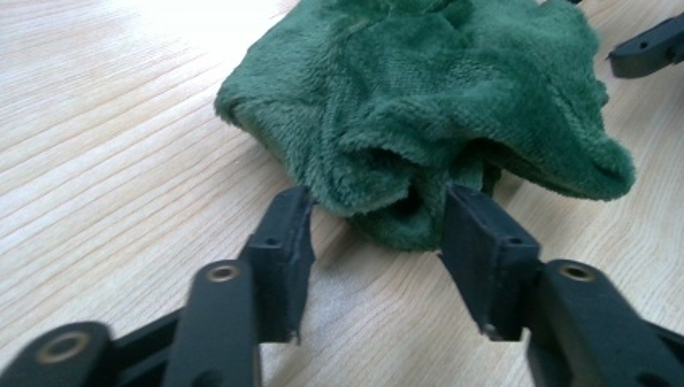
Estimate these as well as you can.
How far off is the green cloth at [428, 104] from whoever took this picture?
A) 9.2cm
B) 15.3cm
Answer:
A) 9.2cm
Would point [641, 142] be more than 10cm from the camera in this shot?
A) No
B) Yes
Answer:
B) Yes
Pick the farther one: point [508, 326] or point [23, 18].
A) point [508, 326]
B) point [23, 18]
Answer:
B) point [23, 18]
Compute the depth of point [228, 18] in camera coordinates.
A) 20.2cm
B) 40.7cm
Answer:
A) 20.2cm
Which would the camera see as farther away: point [116, 241] or point [392, 112]?
A) point [116, 241]
B) point [392, 112]
Answer:
A) point [116, 241]
Please give distance of point [223, 87] from the green cloth at [428, 104].
A) 7.0cm
B) 4.3cm
Answer:
A) 7.0cm
How far away does point [223, 87] sit from the point where this was shot?
A) 23.6cm
B) 11.9cm
Answer:
B) 11.9cm
